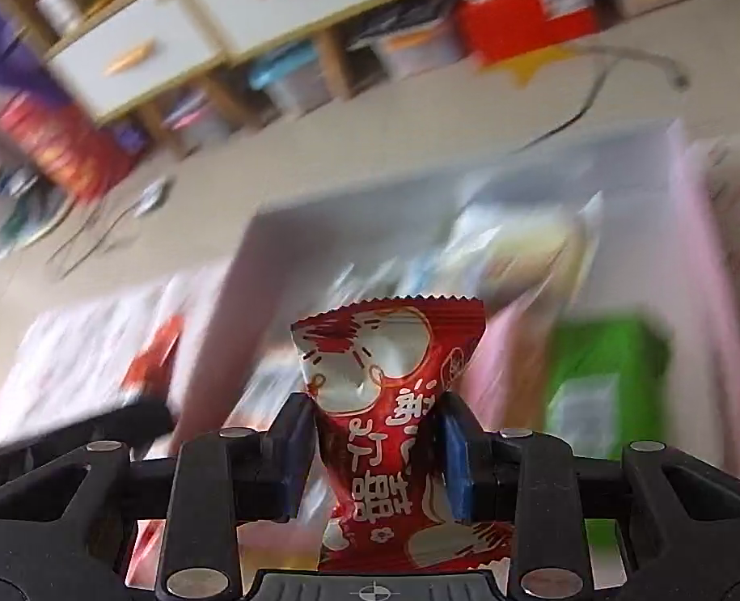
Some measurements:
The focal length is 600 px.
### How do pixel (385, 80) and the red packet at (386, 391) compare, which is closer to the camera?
red packet at (386, 391)

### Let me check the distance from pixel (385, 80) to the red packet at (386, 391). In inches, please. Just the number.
43.6

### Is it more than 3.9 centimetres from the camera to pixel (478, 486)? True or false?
True

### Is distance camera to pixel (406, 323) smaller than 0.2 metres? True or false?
True

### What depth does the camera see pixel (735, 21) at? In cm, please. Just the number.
78.1

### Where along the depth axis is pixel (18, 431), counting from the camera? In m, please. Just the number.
0.438

